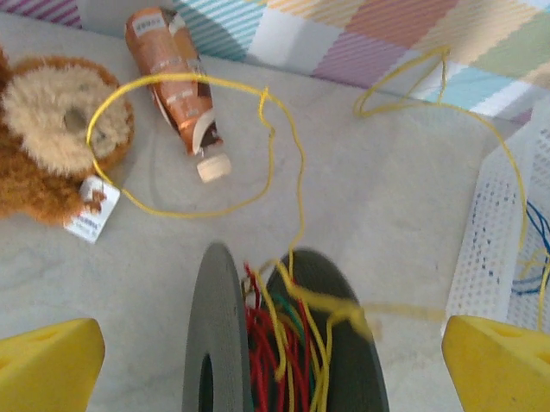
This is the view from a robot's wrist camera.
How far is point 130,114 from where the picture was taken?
approx. 28.2 cm
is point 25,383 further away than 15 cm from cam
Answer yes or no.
no
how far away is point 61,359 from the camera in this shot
approx. 7.6 cm
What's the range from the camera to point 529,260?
approx. 47.4 cm
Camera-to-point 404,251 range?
approx. 41.5 cm
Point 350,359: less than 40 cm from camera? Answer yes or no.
yes
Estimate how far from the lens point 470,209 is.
approx. 46.4 cm
